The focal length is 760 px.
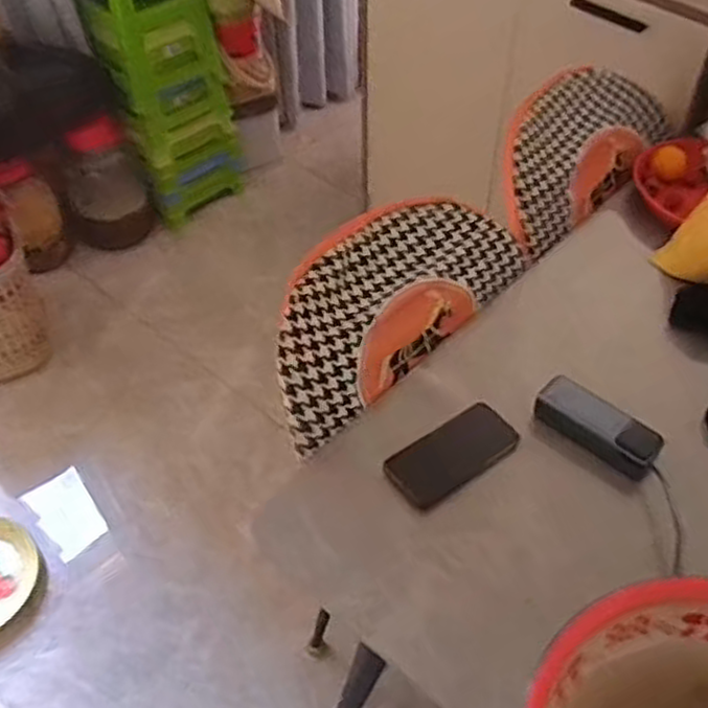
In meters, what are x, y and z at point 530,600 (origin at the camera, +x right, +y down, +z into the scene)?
(0.194, 0.271, 0.796)

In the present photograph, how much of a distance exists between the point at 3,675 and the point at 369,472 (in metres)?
1.06

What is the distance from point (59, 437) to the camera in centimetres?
195.1

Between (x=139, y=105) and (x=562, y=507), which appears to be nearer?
(x=562, y=507)

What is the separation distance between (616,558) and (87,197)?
1962 millimetres

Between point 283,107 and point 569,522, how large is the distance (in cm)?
228.3

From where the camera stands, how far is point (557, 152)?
1.26 m

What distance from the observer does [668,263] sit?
1129 millimetres

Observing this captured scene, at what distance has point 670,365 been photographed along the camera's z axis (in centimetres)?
102.1

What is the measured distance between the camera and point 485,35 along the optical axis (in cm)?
164.9

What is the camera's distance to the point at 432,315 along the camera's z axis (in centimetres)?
103.5

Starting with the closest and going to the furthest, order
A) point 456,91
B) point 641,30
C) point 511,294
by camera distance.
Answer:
1. point 511,294
2. point 641,30
3. point 456,91

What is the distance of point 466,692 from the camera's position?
0.74 m

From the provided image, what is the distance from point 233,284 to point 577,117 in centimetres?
128.5

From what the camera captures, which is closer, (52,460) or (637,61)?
(637,61)

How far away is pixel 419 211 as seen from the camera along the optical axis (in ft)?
3.53

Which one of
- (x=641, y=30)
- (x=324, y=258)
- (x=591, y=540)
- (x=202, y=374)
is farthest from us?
(x=202, y=374)

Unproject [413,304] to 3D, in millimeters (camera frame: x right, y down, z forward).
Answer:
(82, -64, 1014)

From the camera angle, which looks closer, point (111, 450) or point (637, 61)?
point (637, 61)

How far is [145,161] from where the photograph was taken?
2356 mm

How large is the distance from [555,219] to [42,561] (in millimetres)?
1308

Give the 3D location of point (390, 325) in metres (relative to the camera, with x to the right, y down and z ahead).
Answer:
(0.050, -0.036, 0.996)

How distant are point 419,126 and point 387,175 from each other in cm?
17.1
